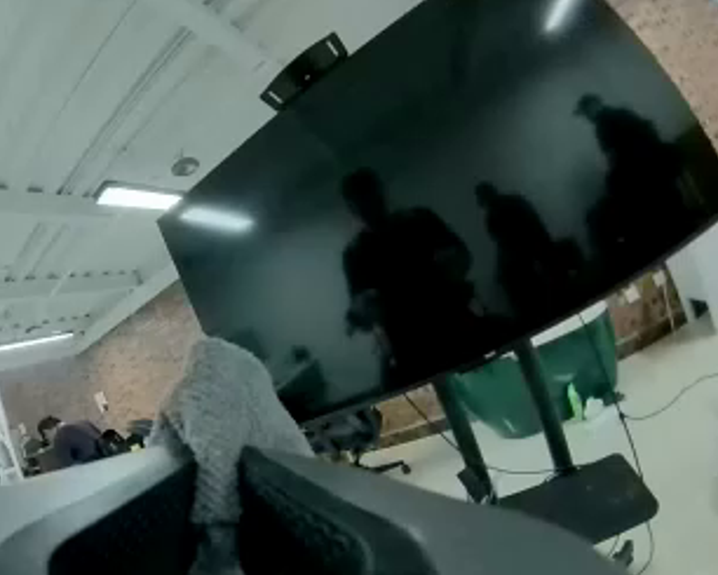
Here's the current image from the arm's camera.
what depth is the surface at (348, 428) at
2320 mm
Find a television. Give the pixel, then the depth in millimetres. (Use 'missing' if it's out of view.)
(456, 212), 754 mm
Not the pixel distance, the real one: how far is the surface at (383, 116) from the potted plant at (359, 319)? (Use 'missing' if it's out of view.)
missing
